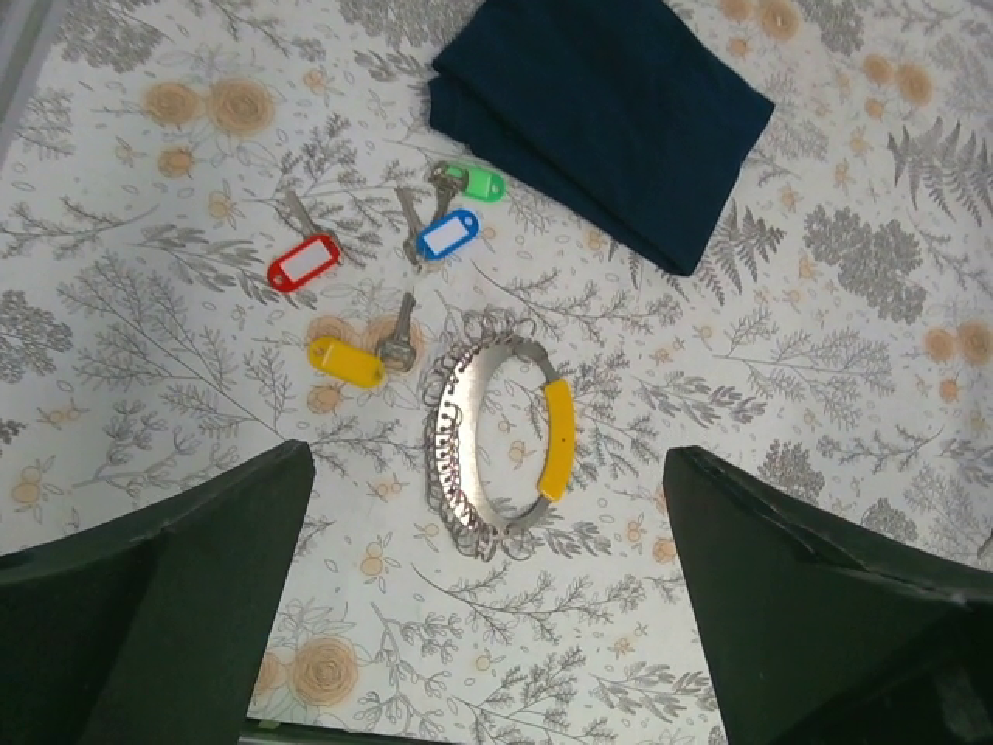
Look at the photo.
If you flipped this picture across its vertical axis, on which side of the yellow-tagged key @ 335,357 would the green-tagged key @ 484,185 be: left or right?
A: right
B: left
B
In which direction, leftward or rightward from the camera, would a sideways sweep of the green-tagged key @ 484,185 bring it into contact with the yellow-tagged key @ 335,357?
A: rightward
B: leftward
B
To crop the yellow-tagged key @ 335,357 out of the photo while keeping the blue-tagged key @ 456,228, which edge should you trim from: bottom or top?
A: bottom
B: top
A
